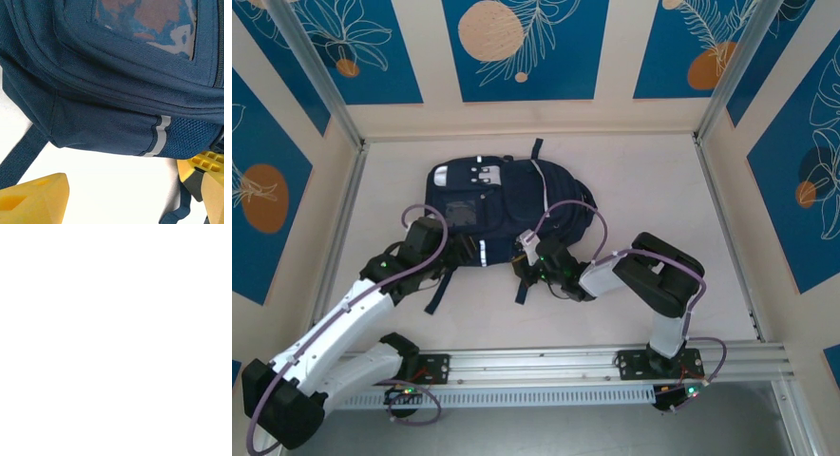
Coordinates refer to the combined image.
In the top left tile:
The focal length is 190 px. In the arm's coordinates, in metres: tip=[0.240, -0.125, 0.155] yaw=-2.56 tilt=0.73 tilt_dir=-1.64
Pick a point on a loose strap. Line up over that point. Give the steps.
Loose strap: pixel (14, 160)
Going straight down, the gripper lands at: (78, 154)
Gap right in the image ≈ -0.065 m
Gap up in the image ≈ -0.003 m
Image right, in the arm's axes = (cos(yaw), sin(yaw)) = (cos(-2.56), sin(-2.56)) = (-0.836, -0.549)
Image up, in the arm's axes = (-sin(yaw), cos(yaw)) = (0.549, -0.836)
Move = gap right × image right + gap up × image up = -0.065 × (-0.836, -0.549) + (-0.003) × (0.549, -0.836) = (0.053, 0.038) m
New position = tip + move = (0.240, -0.125) + (0.053, 0.038) = (0.293, -0.087) m
Distance to move = √(0.053² + 0.038²) = 0.065 m
Lined up before moving (within 0.02 m)? 0.065 ≥ 0.02, so no
